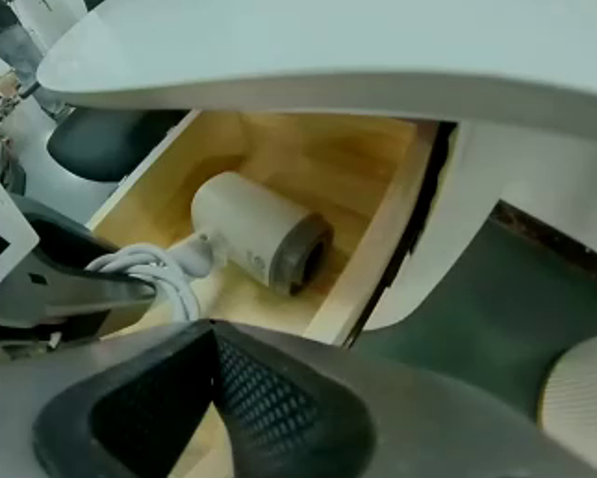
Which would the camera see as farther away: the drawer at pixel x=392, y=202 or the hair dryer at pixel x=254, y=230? the hair dryer
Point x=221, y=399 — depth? 104 mm
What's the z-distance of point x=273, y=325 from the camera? 241 mm
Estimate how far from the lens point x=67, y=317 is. 98 mm
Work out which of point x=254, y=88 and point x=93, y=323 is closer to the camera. point x=254, y=88
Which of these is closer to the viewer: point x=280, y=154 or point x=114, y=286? point x=114, y=286
